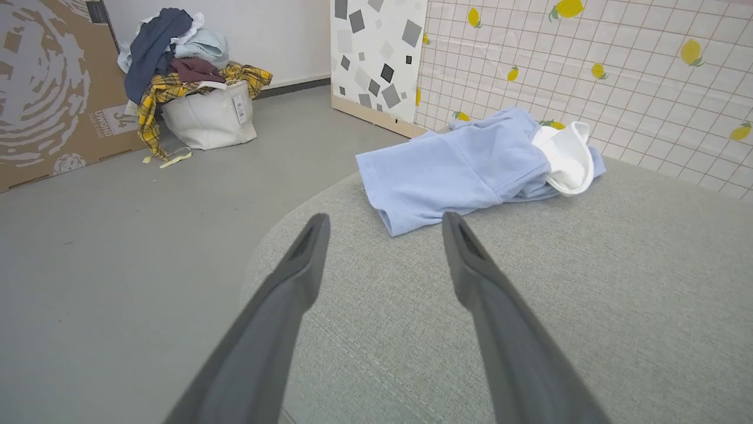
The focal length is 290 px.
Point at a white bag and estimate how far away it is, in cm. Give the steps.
Pixel: (207, 118)
Endpoints: (165, 122), (252, 107)
Apparent size = sqrt((252 - 165)**2 + (122 - 107)**2) = 88 px
Physical size ~ 35.3 cm
Distance = focal length * physical size / apparent size = 290 * 35.3 / 88 = 116.3 cm
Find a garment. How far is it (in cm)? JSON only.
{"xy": [195, 69], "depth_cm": 102.6}
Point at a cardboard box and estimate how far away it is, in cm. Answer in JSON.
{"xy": [66, 128], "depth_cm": 102.9}
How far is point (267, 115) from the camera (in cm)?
155.4
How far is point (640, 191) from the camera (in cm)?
35.1
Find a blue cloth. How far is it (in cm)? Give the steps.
Pixel: (466, 169)
Endpoints: (367, 196), (540, 150)
Apparent size = sqrt((540 - 367)**2 + (196 - 150)**2) = 179 px
Physical size ~ 18.9 cm
Distance = focal length * physical size / apparent size = 290 * 18.9 / 179 = 30.6 cm
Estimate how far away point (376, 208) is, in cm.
30.4
